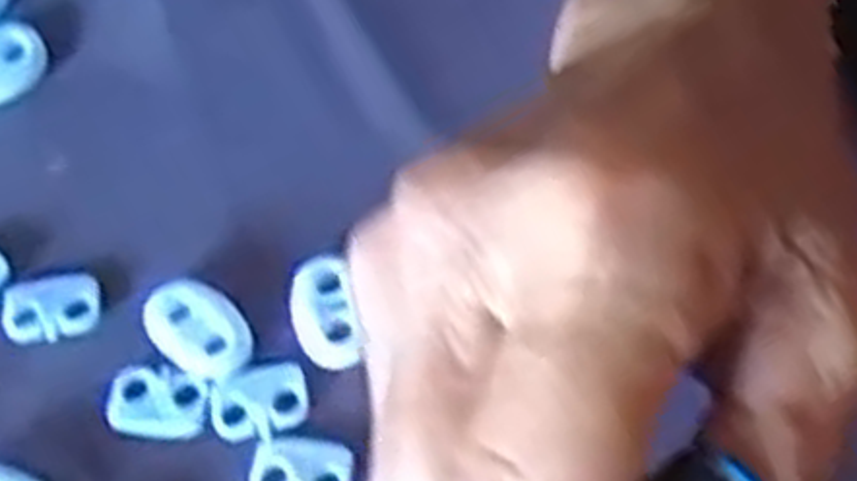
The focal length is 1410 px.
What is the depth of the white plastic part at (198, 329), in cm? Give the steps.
Endpoints: (144, 329), (250, 329)
True span ≈ 2.1 cm
Span in pixels = 250 - 144 = 106 px
Distance from the camera = focal length × true span / span in pixels = 1410 × 2.1 / 106 = 27.9 cm
